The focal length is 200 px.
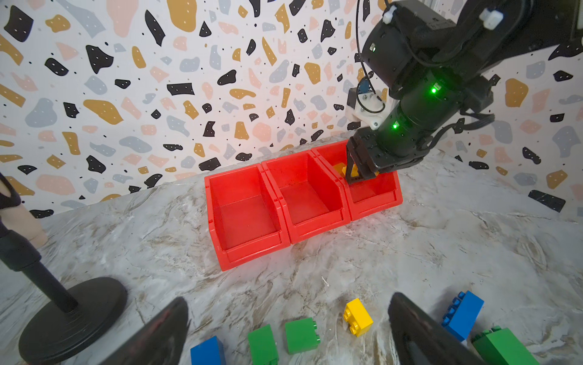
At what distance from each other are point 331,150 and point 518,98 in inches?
17.44

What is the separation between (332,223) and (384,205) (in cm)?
11.6

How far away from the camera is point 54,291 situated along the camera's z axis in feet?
0.867

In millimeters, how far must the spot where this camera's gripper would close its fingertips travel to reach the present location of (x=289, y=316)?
236

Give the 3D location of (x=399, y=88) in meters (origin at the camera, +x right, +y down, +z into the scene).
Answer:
(0.133, -0.117, 0.243)

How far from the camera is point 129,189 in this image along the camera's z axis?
539 mm

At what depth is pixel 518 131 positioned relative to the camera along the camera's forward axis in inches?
19.06

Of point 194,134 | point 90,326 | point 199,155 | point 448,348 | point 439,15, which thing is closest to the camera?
point 448,348

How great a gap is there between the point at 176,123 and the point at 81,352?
425mm

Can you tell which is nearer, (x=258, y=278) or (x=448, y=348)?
(x=448, y=348)

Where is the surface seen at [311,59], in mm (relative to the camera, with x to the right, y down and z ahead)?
(65, -333, 544)

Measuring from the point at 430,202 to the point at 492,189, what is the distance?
6.14 inches

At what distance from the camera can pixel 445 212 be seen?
42.0 cm

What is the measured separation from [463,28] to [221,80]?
0.458 m

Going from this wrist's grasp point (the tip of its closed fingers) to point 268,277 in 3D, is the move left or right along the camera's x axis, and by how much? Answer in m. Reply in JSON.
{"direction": "left", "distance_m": 0.031}

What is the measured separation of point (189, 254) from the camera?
38.3cm

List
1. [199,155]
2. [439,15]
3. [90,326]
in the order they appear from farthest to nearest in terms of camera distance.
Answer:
[199,155]
[90,326]
[439,15]

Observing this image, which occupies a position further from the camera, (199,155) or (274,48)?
(199,155)

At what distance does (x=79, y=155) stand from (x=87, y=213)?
12.6 centimetres

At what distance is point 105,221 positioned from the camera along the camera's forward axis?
45.4cm

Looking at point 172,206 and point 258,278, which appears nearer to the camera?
point 258,278

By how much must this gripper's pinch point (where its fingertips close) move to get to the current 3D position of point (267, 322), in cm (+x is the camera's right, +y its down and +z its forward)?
(-2.8, 12.3, 20.1)

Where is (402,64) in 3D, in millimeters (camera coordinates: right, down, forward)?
(126, -131, 224)

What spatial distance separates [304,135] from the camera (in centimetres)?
66.6

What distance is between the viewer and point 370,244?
37.7 centimetres

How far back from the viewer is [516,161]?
19.62 inches

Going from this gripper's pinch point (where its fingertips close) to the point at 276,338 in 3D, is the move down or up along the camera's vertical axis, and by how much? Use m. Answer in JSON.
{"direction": "down", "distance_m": 0.136}
